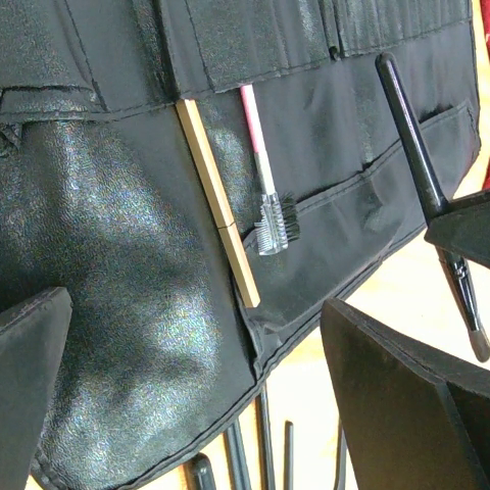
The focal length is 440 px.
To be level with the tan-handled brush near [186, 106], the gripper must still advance 7.6 centimeters.
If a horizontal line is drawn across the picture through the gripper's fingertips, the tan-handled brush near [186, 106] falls above it.
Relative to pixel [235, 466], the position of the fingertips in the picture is higher.
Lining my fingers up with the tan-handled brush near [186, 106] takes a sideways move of 0.4 centimeters to the left.
